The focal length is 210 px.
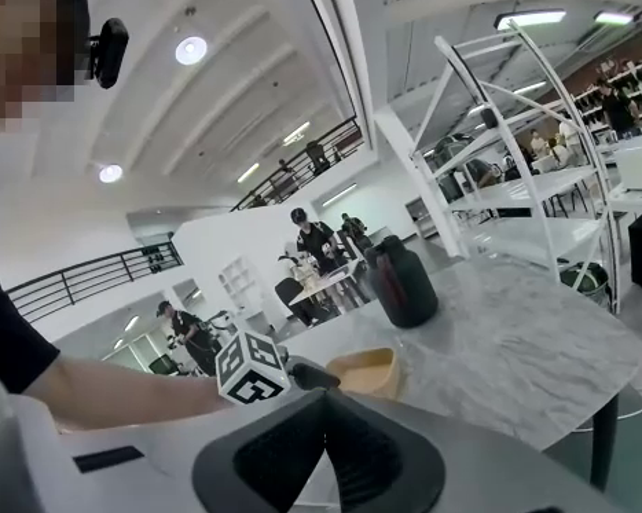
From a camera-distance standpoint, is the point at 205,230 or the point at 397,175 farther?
the point at 397,175

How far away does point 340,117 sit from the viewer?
24.064 feet

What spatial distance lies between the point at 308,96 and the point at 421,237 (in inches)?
230.59

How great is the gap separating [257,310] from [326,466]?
4486mm

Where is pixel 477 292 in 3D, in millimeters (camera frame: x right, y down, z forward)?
(372, 74, 416)

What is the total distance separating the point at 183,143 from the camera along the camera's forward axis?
17.715 ft

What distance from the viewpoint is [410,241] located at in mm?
5826

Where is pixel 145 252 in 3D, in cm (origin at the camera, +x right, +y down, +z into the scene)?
(-461.8, -25.7, 459.6)

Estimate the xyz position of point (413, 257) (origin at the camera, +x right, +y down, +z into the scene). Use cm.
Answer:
(20.5, 0.0, 44.1)

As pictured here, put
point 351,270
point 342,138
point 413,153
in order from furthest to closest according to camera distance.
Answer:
point 342,138 > point 413,153 > point 351,270

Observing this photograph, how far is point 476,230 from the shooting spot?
7.239ft

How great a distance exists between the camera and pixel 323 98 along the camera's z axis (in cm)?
670.3

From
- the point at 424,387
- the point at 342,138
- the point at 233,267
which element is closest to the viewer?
the point at 424,387

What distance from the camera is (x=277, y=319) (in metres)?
4.48

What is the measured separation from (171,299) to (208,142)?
4.82 metres

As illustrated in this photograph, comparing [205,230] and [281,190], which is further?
[281,190]

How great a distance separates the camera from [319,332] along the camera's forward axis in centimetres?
77.2

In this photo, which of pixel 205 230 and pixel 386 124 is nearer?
pixel 386 124

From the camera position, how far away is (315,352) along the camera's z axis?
0.62 metres

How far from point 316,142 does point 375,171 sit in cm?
178.3

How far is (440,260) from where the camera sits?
3.00 meters

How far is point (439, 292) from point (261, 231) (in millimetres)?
4248

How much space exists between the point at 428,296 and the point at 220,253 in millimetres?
4976
